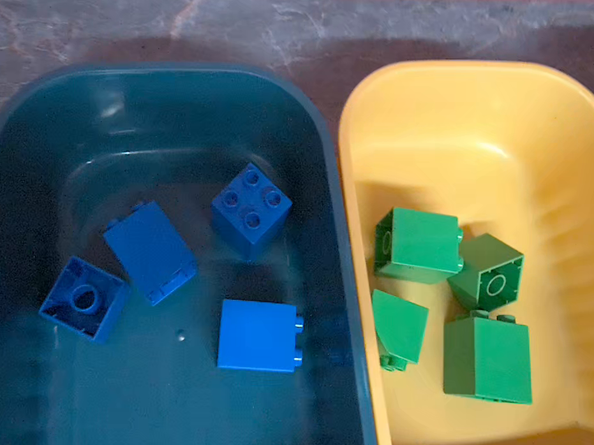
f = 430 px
Prompt: For someone standing opposite the camera and facing it, is the blue square brick seen at (x=87, y=299) to their right or left of the green lego seen at (x=486, y=368)?
a: left
b: right
Response: b: right

Prompt: Which way should the gripper drift, right or left, to bump into the blue square brick seen at (x=87, y=299)?
a: left
b: right
Response: a: left

